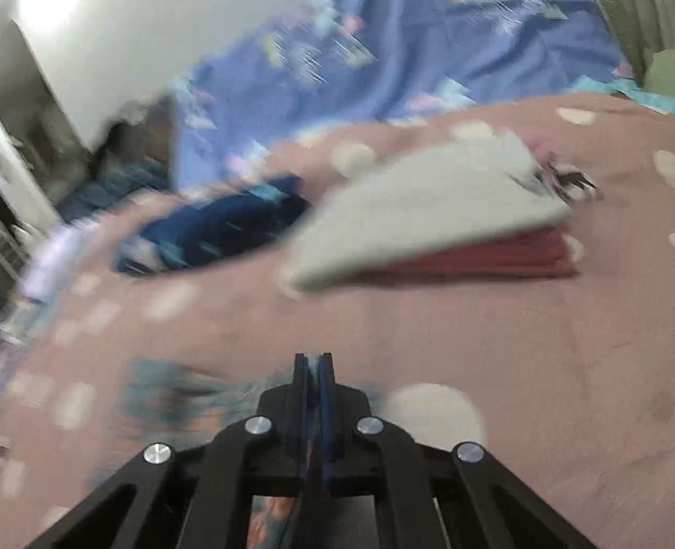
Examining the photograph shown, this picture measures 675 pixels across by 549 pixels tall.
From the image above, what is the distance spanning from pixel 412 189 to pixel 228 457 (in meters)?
0.251

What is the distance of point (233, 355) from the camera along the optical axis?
0.229m

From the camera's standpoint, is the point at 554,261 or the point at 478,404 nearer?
the point at 478,404

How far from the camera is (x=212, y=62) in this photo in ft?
2.795

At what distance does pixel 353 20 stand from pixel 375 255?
82.0 cm

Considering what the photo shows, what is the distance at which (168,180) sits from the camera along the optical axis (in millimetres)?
987

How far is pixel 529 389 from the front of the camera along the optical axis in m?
0.127

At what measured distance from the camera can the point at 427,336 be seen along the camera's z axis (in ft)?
0.574

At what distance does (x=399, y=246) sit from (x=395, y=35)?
2.505 ft

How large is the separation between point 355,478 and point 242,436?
3.0 cm

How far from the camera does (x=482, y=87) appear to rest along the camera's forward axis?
0.620 m

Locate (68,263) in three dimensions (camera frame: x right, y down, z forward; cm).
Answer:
(-72.9, -3.3, 65.6)

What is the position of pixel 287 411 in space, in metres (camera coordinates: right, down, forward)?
(-0.014, 0.039, 0.085)

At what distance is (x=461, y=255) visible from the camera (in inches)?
7.76

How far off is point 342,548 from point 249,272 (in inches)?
9.90

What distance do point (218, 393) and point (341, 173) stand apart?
386 millimetres

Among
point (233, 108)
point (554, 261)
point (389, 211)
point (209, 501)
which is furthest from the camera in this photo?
point (233, 108)

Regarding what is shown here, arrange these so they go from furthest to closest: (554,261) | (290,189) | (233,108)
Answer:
(233,108) > (290,189) > (554,261)

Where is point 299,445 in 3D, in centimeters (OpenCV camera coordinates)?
(-0.9, 4.4, 7.5)

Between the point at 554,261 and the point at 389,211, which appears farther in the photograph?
the point at 389,211

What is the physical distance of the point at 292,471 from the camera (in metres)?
0.066

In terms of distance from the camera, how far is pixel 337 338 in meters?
0.199

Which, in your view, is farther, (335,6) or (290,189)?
(335,6)
